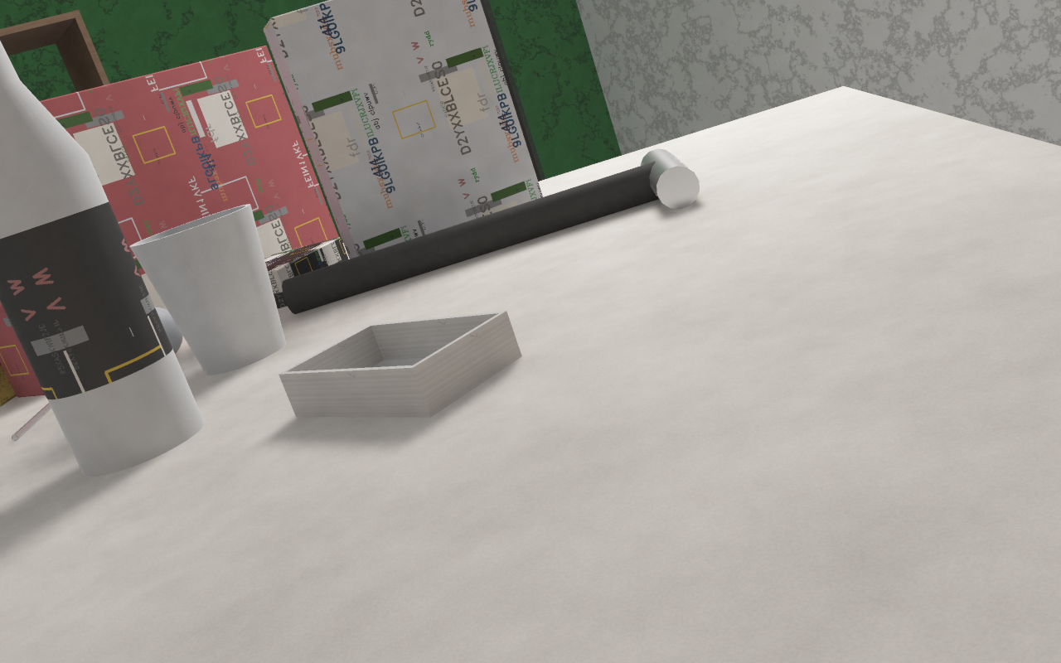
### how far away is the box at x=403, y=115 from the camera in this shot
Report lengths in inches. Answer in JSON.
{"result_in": 29.6}

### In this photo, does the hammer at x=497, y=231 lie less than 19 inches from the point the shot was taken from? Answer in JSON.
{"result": false}

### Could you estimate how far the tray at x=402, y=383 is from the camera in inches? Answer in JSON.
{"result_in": 15.7}

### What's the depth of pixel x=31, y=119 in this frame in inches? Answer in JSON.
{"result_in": 17.5}

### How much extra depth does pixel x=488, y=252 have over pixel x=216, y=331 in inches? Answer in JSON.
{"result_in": 4.0}

